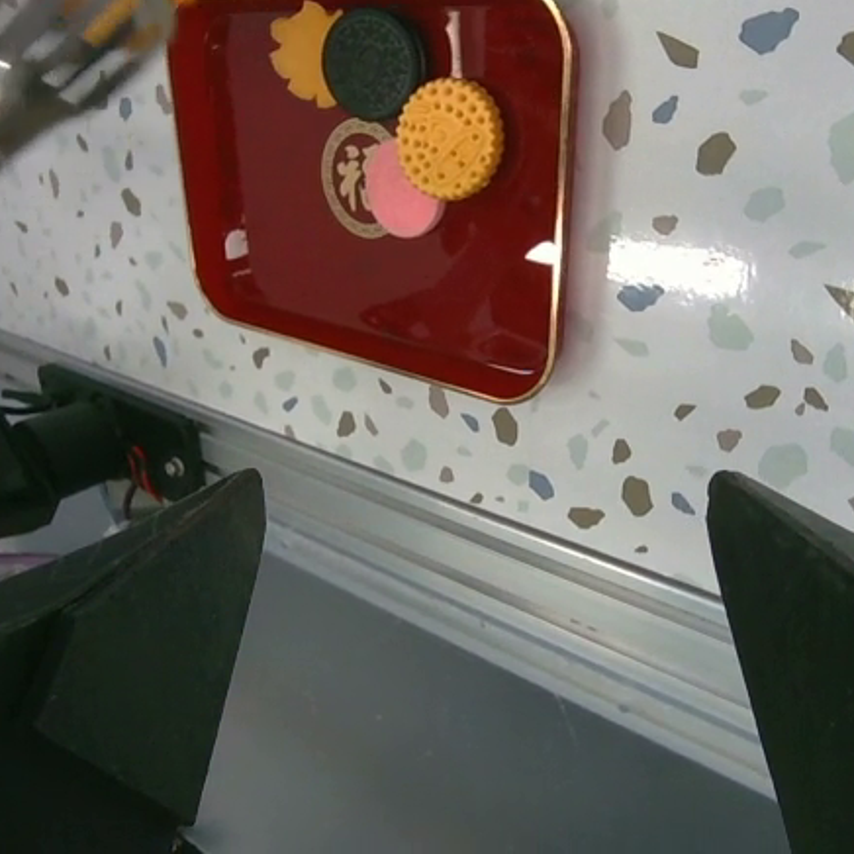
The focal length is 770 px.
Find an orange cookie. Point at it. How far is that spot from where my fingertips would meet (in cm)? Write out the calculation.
Where the fingertips would meet: pixel (484, 489), depth ≈ 14.9 cm
Orange cookie: pixel (451, 120), depth ≈ 31.0 cm
Forward = object depth - fingertip depth = 31.0 - 14.9 = 16.1 cm
Right of the fingertips ≈ -1.5 cm
Down from the fingertips ≈ -12.9 cm
Straight-line distance = sqrt(forward^2 + right^2 + down^2) = sqrt(16.1^2 + (-1.5)^2 + (-12.9)^2) = 20.7 cm
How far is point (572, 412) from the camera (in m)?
0.341
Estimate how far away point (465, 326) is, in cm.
35.9
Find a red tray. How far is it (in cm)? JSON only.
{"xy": [457, 306], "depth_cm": 35.8}
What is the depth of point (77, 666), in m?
0.083
